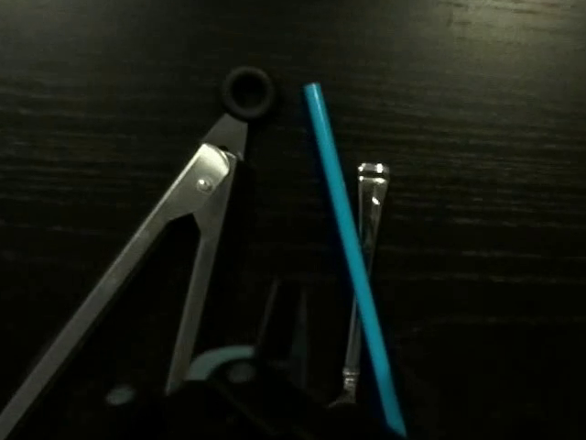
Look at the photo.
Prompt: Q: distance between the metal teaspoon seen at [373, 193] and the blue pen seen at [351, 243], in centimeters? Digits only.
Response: 2.5

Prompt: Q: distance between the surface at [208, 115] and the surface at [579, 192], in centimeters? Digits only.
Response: 16.6

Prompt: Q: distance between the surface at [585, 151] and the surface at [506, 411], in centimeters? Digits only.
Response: 12.4

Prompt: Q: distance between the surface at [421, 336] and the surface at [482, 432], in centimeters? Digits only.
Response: 5.5

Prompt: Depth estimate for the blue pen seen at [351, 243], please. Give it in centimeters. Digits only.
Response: 27.6

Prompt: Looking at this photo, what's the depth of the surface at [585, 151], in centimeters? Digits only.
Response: 28.9

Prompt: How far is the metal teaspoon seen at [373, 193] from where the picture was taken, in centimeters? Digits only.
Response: 28.5

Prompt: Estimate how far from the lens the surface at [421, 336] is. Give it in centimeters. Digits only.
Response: 29.7

